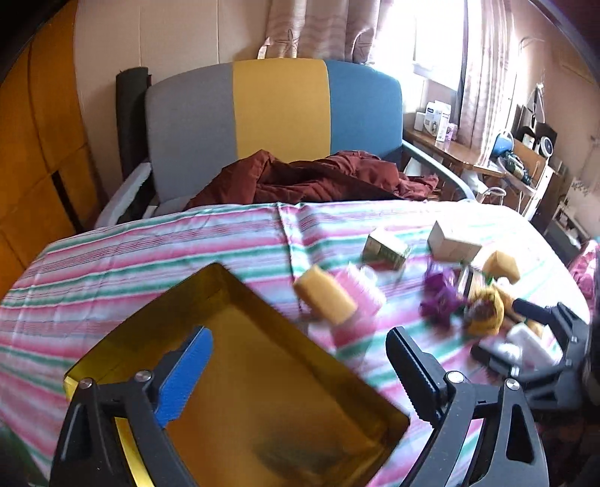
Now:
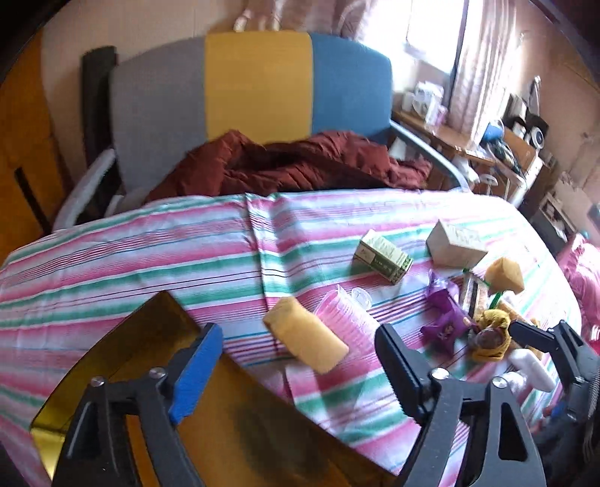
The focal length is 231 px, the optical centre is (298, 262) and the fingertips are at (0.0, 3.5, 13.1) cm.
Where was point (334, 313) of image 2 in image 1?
[346, 280]
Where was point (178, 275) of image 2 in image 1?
[222, 260]
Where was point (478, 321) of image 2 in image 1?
[471, 299]
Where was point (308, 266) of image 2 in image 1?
[328, 255]
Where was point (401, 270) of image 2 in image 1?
[401, 257]
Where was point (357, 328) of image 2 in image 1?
[365, 294]
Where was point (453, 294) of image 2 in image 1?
[448, 277]
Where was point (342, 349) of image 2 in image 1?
[352, 307]
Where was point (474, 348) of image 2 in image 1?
[470, 322]
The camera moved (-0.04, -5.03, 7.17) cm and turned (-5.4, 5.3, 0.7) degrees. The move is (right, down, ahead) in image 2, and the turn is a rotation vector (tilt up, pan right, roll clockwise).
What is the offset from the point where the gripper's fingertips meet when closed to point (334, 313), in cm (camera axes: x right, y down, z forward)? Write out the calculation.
Match in image 1: (346, 280)
Lens distortion: small
Without the rotation = (346, 280) rotated by (5.4, -5.3, -0.7) degrees = (324, 258)
Shift in y = 258 - 313 = -55 px
Pixels from centre = 258 - 262 = -4 px
Depth = (focal length × move down - pixels from centre × move ahead) / shift = (231 × (-5.03) - (-4) × 7.17) / (-55) = (-1161.93 - (-28.68)) / (-55) = -1133.25 / (-55) = 20.6 cm
Right of the camera ≈ 3.3 cm
Down from the camera ≈ 4.7 cm
Offset = (right, down, depth) - fingertips = (3.3, 4.7, 20.6) - (0.0, 3.5, 13.1) = (3.3, 1.2, 7.5) cm
Is that point where the fingertips would close? no
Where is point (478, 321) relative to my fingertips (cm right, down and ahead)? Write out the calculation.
Match in image 1: (471, 299)
Lens distortion: too large to triangulate
Depth ≈ 21.7 cm
Right of the camera ≈ 22.7 cm
Down from the camera ≈ 7.5 cm
Offset = (right, down, depth) - fingertips = (22.7, 7.5, 21.7) - (0.0, 3.5, 13.1) = (22.7, 4.0, 8.6) cm
Is that point where the fingertips would close? no
